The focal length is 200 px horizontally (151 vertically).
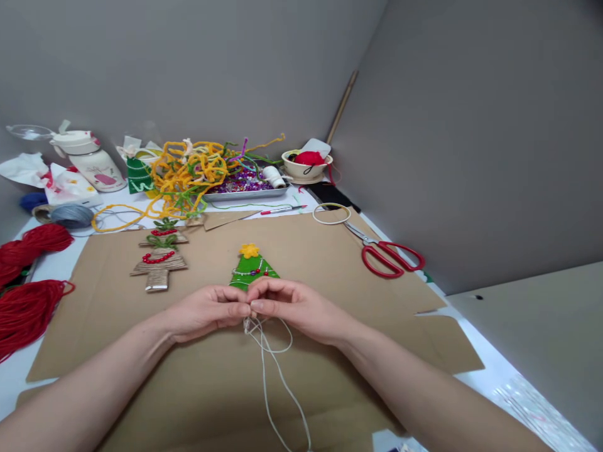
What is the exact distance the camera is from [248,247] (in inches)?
13.63

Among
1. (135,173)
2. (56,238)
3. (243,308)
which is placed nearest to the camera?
(243,308)

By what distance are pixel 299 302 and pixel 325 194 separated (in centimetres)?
41.4

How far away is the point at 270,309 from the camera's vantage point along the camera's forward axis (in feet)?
0.718

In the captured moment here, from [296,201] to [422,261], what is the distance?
299 mm

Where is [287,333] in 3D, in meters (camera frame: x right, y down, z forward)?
(-0.022, 0.204, 0.283)

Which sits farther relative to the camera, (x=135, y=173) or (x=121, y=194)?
(x=121, y=194)

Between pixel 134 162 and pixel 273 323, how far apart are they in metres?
0.505

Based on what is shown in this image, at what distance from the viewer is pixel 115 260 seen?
0.277 metres

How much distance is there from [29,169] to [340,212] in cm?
72.1

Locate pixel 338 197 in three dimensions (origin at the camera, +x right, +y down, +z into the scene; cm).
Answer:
(9.0, -9.9, 57.1)

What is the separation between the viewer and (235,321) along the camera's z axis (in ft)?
0.789

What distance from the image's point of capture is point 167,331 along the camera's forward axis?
189 mm

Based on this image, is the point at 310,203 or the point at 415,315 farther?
the point at 310,203

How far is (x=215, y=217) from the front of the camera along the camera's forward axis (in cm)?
41.4

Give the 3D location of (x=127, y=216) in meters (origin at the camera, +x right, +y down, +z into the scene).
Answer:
(-0.394, -0.030, 0.358)

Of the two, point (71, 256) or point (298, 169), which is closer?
point (71, 256)

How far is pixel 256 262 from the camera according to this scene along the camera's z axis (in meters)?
0.334

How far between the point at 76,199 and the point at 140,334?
43.3cm

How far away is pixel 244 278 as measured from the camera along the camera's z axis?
0.312 metres

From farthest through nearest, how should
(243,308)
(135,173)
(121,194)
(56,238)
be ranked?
(121,194)
(135,173)
(56,238)
(243,308)

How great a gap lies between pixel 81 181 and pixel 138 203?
0.134 m

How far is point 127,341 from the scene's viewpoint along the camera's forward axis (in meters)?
0.171
